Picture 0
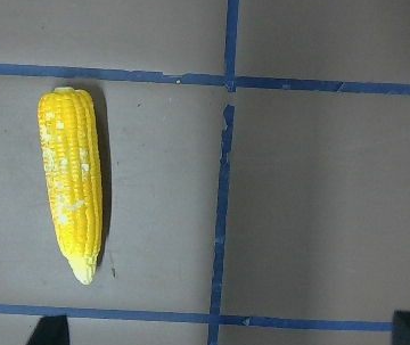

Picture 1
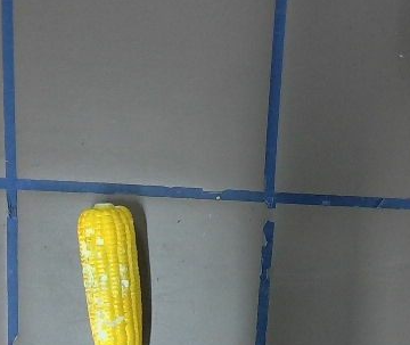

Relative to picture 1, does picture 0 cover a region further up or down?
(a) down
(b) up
(a)
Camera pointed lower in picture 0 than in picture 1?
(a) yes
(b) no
(a)
